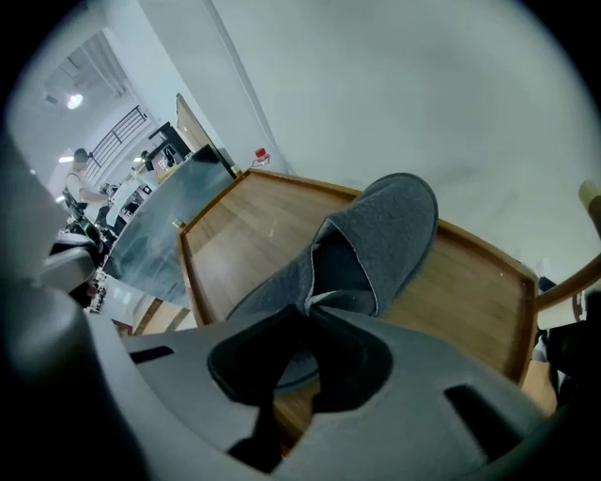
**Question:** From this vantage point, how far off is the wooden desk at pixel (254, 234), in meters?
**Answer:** 0.24

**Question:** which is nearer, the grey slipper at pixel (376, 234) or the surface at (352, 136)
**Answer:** grey slipper at pixel (376, 234)

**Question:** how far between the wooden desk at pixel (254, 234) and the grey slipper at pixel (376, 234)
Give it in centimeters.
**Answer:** 20

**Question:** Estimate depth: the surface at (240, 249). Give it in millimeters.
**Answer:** 232

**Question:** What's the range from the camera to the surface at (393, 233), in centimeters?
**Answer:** 12

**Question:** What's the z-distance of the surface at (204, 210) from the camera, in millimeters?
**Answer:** 351

